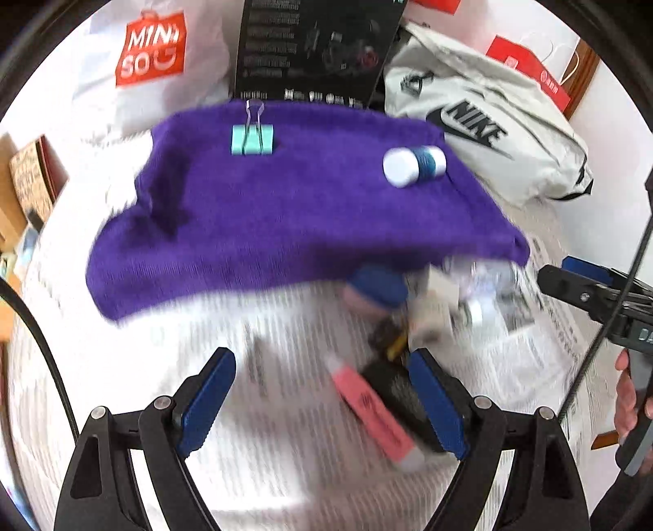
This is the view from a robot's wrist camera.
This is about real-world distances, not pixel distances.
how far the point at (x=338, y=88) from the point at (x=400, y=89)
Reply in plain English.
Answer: Taking depth into account, the point at (x=338, y=88) and the point at (x=400, y=89) are 9.8 cm apart.
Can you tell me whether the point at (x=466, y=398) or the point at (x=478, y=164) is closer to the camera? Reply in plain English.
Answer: Checking the point at (x=466, y=398) against the point at (x=478, y=164), the one with less depth is the point at (x=466, y=398).
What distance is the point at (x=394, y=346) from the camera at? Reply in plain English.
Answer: The point at (x=394, y=346) is at a depth of 14.8 cm.
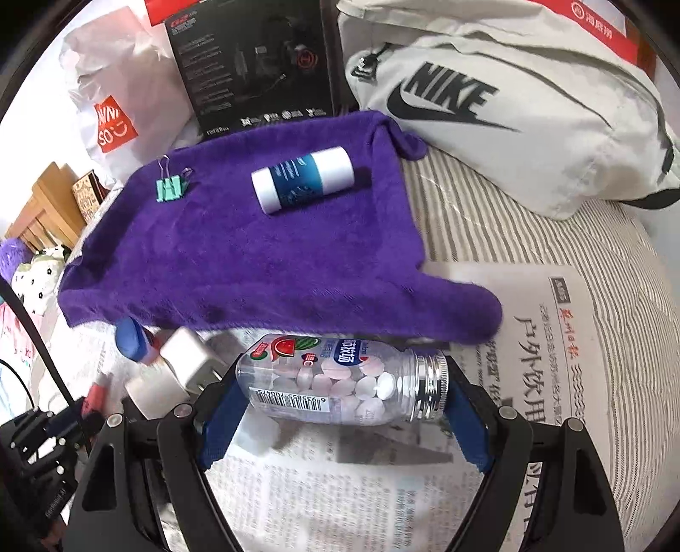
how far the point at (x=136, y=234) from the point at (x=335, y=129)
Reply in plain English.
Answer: Taking depth into account, the point at (x=136, y=234) and the point at (x=335, y=129) are 24.6 cm apart.
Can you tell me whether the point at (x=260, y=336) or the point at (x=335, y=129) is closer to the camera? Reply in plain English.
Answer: Checking the point at (x=260, y=336) against the point at (x=335, y=129), the one with less depth is the point at (x=260, y=336).
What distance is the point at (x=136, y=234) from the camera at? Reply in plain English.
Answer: The point at (x=136, y=234) is at a depth of 21.8 cm.
